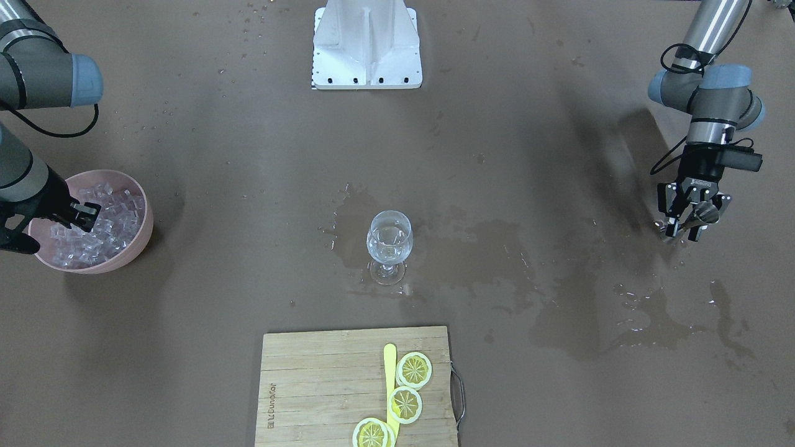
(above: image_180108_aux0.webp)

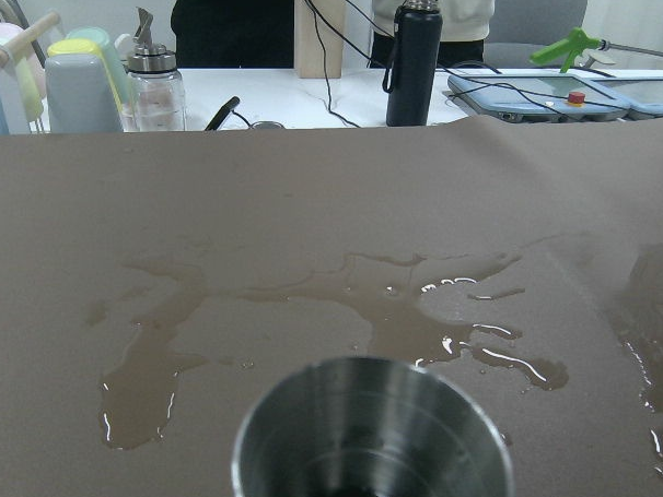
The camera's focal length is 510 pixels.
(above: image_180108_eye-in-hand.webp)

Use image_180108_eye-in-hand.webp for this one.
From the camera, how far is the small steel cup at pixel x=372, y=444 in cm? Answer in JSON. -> {"value_cm": 11.3}
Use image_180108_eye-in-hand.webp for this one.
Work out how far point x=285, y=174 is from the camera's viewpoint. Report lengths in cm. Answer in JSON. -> {"value_cm": 45.3}
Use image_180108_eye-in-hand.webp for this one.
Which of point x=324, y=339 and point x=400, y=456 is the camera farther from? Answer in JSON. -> {"value": "point x=324, y=339"}
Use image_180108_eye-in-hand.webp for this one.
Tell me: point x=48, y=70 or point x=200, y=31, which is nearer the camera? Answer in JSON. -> {"value": "point x=48, y=70"}
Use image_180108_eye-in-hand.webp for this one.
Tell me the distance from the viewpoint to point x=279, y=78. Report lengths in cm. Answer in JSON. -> {"value_cm": 110.8}
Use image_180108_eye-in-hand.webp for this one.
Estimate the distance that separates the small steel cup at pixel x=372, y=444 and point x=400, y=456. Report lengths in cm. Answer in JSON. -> {"value_cm": 0.7}
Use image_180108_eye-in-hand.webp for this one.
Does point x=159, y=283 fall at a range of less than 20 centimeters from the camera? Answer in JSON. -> {"value": false}
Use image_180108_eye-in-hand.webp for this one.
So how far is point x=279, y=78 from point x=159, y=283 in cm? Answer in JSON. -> {"value_cm": 88.8}
